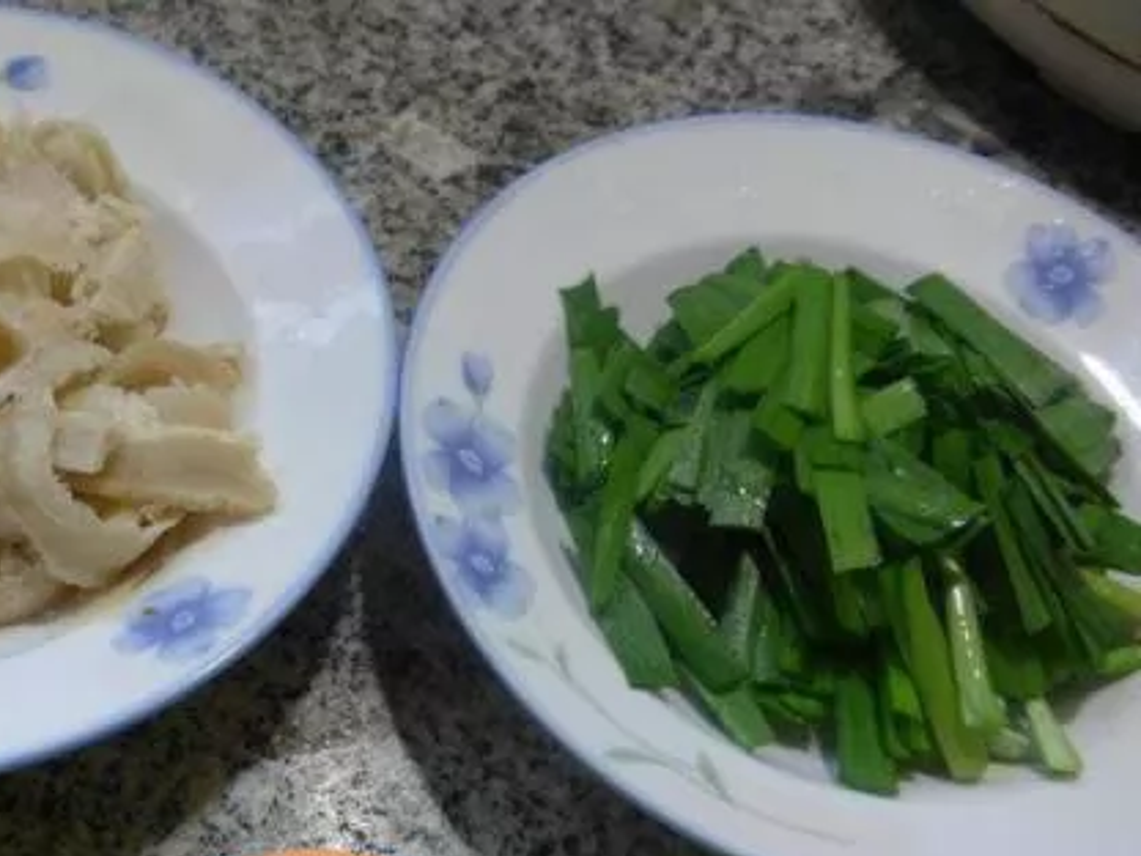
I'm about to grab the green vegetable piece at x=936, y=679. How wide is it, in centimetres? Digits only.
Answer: 0.8
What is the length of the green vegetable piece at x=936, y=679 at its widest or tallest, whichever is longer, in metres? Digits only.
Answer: 0.045
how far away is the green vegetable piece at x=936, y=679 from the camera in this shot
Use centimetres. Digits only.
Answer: 49.8
